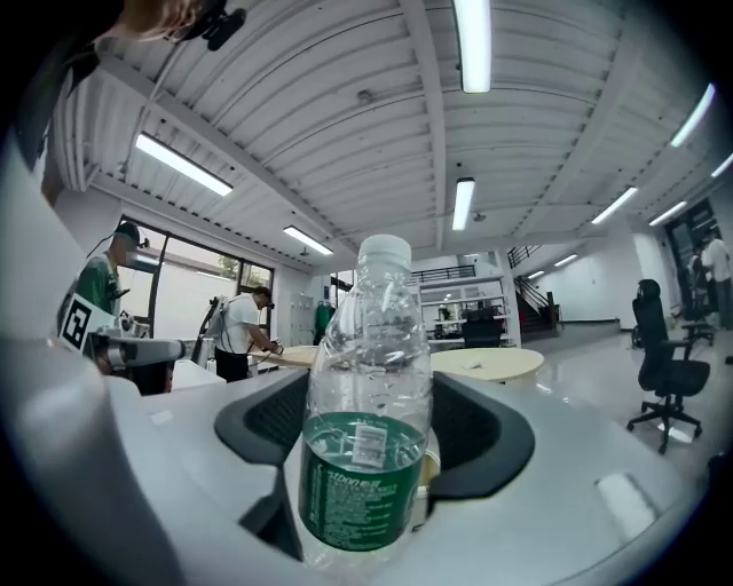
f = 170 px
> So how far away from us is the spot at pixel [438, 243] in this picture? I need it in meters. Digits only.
3.616
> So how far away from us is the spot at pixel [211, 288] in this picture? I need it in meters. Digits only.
2.840
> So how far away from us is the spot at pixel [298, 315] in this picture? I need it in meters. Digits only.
4.088
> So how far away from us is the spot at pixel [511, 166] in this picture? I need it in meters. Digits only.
1.611
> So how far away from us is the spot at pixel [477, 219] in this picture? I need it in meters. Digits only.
2.313
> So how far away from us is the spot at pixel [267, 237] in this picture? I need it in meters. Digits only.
3.286
